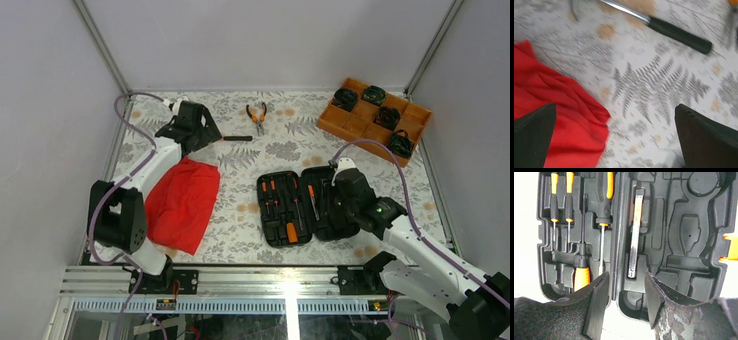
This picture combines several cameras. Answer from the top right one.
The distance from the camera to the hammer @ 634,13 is 25.9cm.
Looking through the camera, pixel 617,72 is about 27.5cm away.
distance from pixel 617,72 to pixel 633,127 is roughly 8.4cm
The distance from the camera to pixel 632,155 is 29.8cm.
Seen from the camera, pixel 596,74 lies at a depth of 26.7cm.
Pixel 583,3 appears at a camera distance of 25.0cm.
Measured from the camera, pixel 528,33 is 23.6cm away.
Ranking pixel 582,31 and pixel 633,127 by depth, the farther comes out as pixel 633,127.
